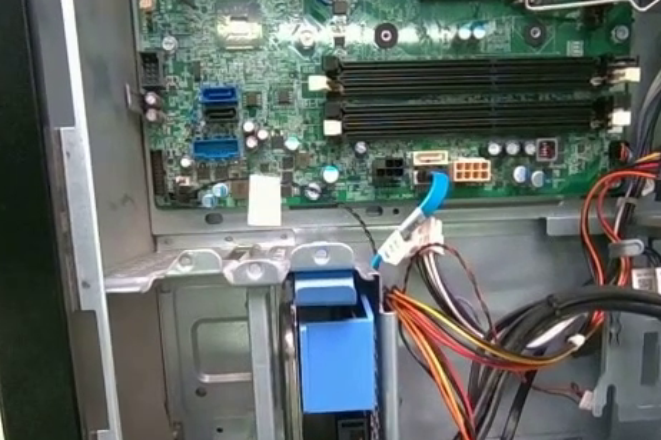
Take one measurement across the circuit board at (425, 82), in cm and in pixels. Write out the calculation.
Real span ~ 22.5 cm
Opposite edges: (142, 82), (603, 82)
Span in the image = 603 - 142 = 461 px
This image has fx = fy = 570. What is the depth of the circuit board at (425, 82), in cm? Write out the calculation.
Distance from the camera = focal length * real span / span in the image = 570 * 22.5 / 461 = 27.8 cm
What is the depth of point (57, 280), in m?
0.134
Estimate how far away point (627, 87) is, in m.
0.286
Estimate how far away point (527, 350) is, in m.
0.267
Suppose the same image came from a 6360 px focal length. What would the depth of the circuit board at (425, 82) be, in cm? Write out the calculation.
Distance from the camera = focal length * real span / span in the image = 6360 * 22.5 / 461 = 310.4 cm
